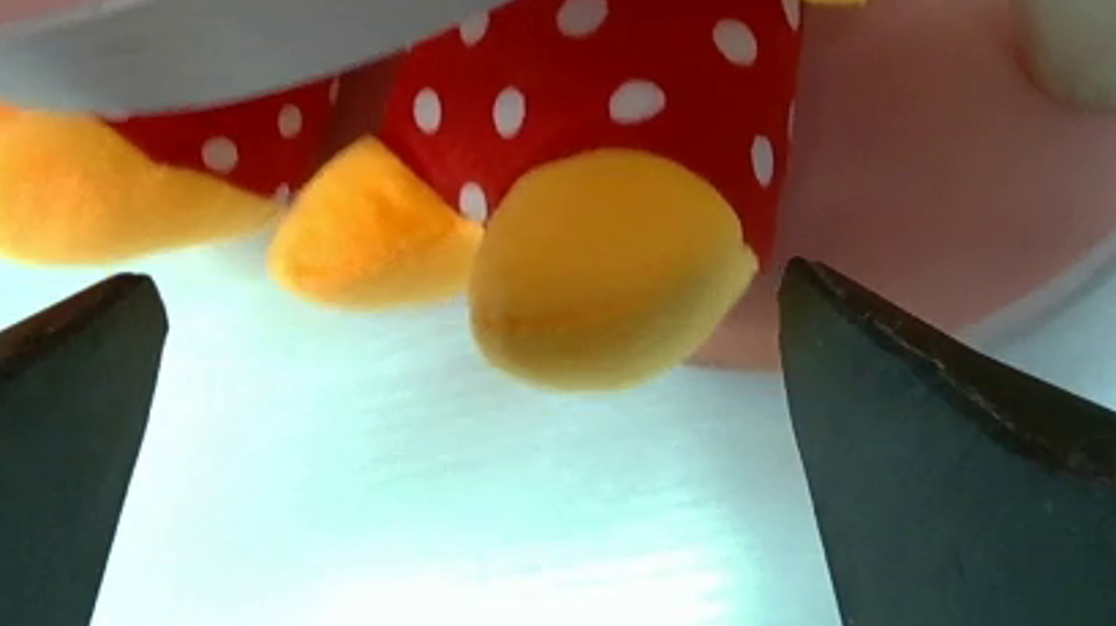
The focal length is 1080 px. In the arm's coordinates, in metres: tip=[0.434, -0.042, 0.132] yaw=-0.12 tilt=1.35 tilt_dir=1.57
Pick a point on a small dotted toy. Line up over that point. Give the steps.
Small dotted toy: at (572, 156)
Going straight down, the gripper lands at: (465, 296)
Error right in the image ≈ 0.012 m
Error up in the image ≈ 0.024 m
Image right, in the arm's axes = (cos(yaw), sin(yaw)) = (cos(-0.12), sin(-0.12)) = (0.993, -0.120)
Image up, in the arm's axes = (-sin(yaw), cos(yaw)) = (0.120, 0.993)
Move = error right · image right + error up · image up = 0.012 · (0.993, -0.120) + 0.024 · (0.120, 0.993) = (0.015, 0.022) m
Goal = tip + move = (0.434, -0.042) + (0.015, 0.022) = (0.449, -0.020) m
Distance to move = √(0.015² + 0.022²) = 0.027 m
Lined up to begin with (within 0.02 m)? 0.027 ≥ 0.02, so no
